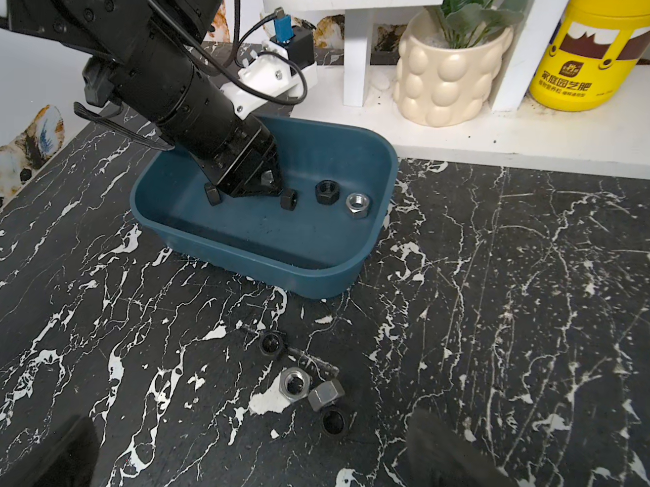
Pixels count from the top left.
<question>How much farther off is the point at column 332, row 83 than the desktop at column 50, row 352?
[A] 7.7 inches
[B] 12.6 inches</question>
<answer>A</answer>
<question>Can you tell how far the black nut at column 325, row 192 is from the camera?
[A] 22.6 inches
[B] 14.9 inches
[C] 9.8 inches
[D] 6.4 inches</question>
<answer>B</answer>
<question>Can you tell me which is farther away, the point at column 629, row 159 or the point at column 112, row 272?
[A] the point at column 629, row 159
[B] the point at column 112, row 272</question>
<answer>A</answer>
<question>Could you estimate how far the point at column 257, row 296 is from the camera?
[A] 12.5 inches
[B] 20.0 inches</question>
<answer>A</answer>
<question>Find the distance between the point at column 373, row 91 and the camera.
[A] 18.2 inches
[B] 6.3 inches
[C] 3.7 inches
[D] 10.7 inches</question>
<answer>A</answer>
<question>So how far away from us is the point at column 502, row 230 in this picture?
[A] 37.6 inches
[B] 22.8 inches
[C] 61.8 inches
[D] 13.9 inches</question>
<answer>D</answer>
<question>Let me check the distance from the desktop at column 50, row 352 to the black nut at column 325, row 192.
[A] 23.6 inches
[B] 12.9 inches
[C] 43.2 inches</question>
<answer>B</answer>
